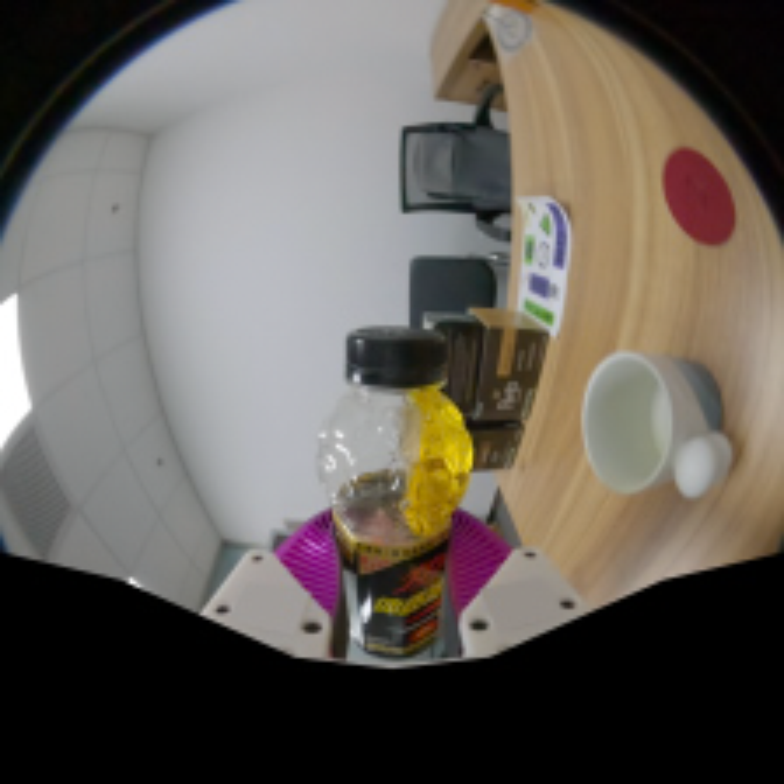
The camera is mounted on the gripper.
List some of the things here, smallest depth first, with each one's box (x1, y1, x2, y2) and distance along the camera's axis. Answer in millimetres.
black cardboard box: [424, 312, 483, 416]; 392 mm
black cardboard box: [469, 308, 550, 424]; 394 mm
black cardboard box: [466, 420, 525, 472]; 483 mm
black office chair: [399, 84, 511, 242]; 859 mm
black office chair: [410, 256, 497, 329]; 1261 mm

